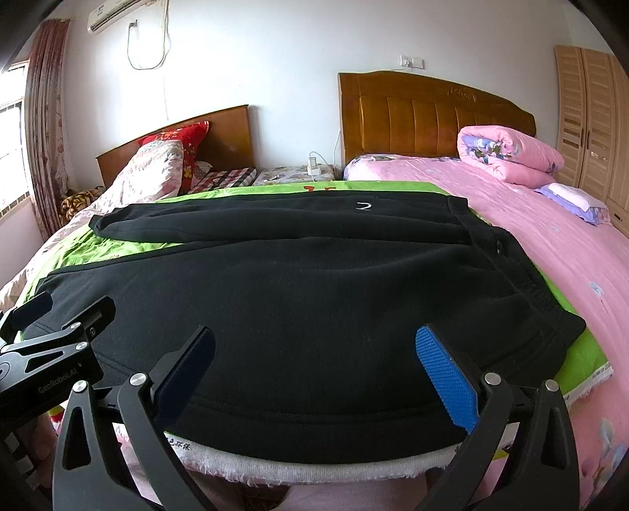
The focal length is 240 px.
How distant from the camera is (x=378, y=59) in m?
1.20

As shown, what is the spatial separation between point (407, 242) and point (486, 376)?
0.777 ft

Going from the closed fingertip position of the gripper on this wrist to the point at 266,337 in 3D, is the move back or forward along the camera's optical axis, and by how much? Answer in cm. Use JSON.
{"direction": "forward", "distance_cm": 6.1}

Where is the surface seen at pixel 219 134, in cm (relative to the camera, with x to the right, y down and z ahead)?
(-67.8, -88.3, 144.5)

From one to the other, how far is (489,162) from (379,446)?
1.50 m

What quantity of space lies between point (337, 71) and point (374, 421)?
5.874 feet

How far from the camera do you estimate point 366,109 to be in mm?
1310

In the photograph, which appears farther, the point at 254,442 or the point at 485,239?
the point at 485,239

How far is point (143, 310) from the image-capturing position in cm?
22.0

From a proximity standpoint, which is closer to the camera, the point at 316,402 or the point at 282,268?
the point at 316,402

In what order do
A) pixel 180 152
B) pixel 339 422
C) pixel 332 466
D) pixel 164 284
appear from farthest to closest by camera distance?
1. pixel 180 152
2. pixel 164 284
3. pixel 339 422
4. pixel 332 466

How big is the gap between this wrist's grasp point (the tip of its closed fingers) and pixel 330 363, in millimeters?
55

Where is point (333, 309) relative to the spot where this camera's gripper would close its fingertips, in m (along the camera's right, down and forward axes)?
(0.015, 0.007, 0.076)

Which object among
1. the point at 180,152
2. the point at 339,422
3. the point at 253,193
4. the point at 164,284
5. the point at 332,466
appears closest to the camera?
the point at 332,466

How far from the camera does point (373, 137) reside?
1.39m

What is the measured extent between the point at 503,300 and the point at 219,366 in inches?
10.24

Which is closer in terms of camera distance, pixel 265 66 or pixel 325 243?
pixel 325 243

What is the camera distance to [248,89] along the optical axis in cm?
131.3

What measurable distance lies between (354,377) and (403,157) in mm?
1457

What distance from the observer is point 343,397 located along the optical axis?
14.4cm

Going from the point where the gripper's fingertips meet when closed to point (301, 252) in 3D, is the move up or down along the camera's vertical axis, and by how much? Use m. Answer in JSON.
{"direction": "up", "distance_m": 0.045}

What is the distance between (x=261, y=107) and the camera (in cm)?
139.7

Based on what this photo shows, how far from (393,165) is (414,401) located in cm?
120.5

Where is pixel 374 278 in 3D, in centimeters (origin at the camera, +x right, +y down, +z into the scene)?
(5.6, 1.8, 22.4)

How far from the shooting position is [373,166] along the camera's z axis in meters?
1.13

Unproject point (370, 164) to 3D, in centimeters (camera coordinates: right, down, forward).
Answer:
(28.4, -49.6, 116.2)

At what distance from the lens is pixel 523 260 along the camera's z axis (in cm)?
22.8
